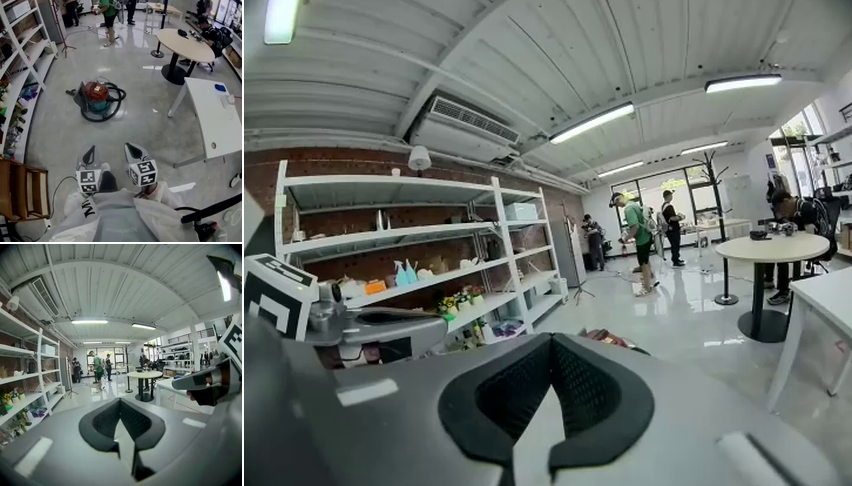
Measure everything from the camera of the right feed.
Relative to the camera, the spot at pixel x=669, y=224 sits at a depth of 313.7 centimetres.
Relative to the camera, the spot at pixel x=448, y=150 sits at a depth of 205.0 centimetres.
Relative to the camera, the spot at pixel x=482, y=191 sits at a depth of 198.6 centimetres.
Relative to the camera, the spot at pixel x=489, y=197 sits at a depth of 234.2 centimetres.
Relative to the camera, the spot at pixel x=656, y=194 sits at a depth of 498.2 centimetres.
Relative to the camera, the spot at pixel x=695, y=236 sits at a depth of 452.1 centimetres.
